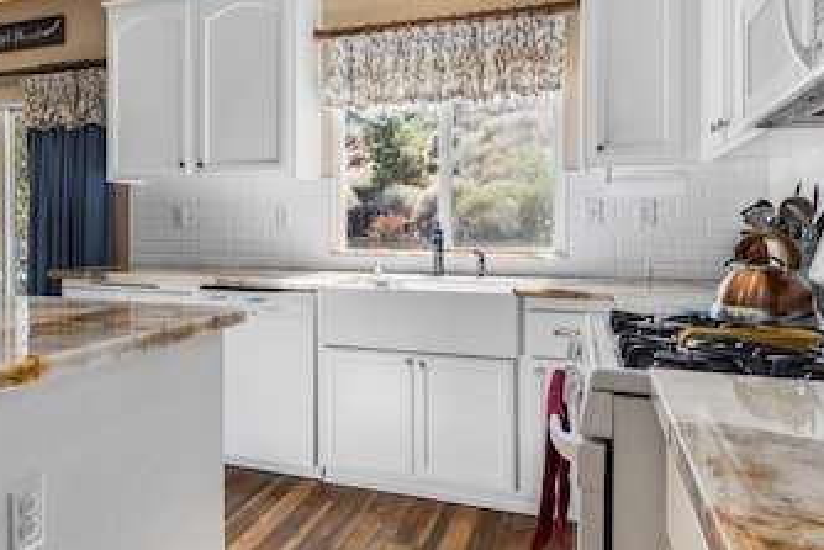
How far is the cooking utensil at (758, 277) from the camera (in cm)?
156.4
